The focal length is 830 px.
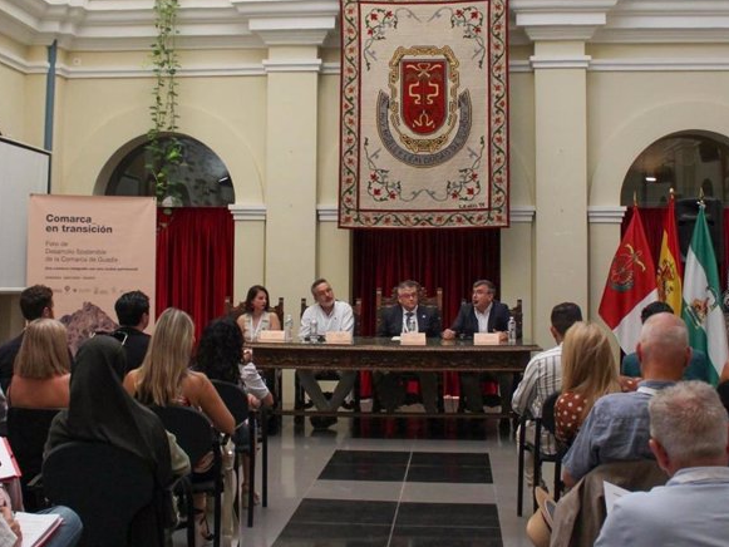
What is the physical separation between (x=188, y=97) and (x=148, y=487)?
6.42 meters

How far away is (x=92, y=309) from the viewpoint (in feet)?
25.0

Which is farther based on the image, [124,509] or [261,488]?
[261,488]

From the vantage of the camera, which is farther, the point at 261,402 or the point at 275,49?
the point at 275,49

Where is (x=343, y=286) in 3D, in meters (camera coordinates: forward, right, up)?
(8.15, -0.21, -0.13)

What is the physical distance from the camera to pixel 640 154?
8.11m

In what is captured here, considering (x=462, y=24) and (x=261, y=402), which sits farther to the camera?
(x=462, y=24)

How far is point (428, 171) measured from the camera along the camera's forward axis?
309 inches

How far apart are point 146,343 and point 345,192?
13.5 feet

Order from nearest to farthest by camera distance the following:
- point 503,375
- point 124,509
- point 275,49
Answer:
point 124,509
point 503,375
point 275,49

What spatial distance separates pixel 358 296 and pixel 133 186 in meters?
2.68

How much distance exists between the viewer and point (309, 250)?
8111 mm

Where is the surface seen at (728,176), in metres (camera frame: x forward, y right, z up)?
(8.14, 3.62, 0.97)

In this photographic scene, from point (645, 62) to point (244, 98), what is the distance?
399cm

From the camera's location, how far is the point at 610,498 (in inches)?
84.2

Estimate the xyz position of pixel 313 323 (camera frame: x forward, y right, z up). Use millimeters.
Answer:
(7204, -448, -432)

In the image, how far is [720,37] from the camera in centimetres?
790

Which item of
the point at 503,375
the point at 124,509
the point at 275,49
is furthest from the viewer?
the point at 275,49

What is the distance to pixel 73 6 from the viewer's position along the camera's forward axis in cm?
833

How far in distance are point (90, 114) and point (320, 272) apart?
295cm

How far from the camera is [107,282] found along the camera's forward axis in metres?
7.62

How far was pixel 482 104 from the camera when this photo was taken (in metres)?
7.80

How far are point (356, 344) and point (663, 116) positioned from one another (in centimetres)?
388
